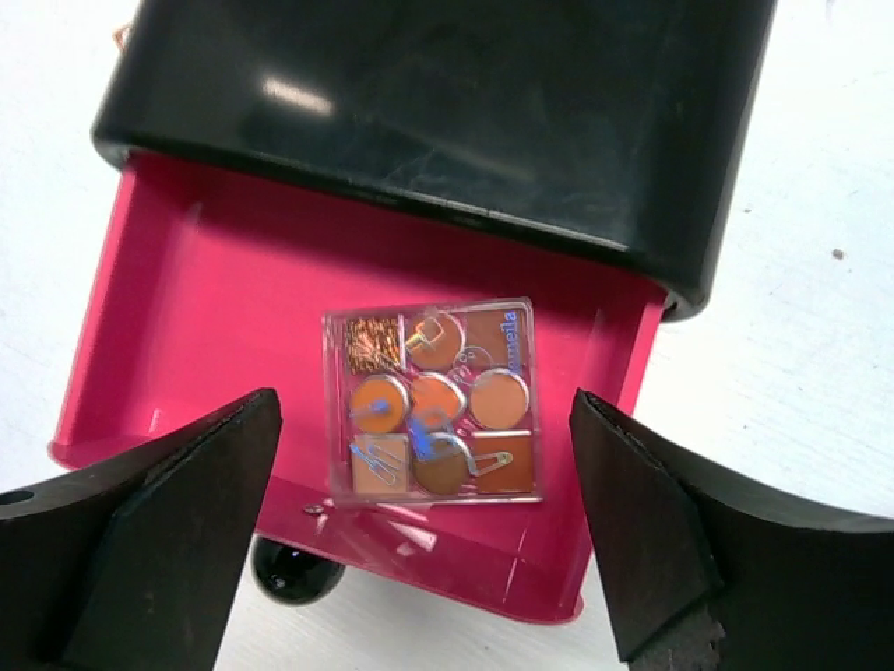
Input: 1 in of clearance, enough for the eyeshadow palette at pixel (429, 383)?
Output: No
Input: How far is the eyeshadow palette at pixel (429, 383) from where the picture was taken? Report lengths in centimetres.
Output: The depth is 18.8 cm.
